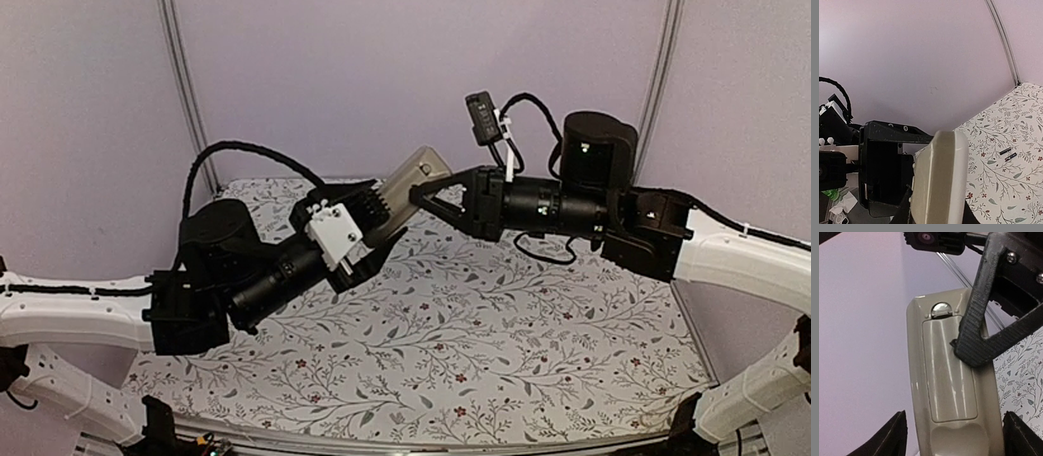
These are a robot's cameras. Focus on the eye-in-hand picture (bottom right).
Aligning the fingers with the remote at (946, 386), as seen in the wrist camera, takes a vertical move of 3.0 cm up.
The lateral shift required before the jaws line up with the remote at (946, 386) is 0.4 cm to the left.
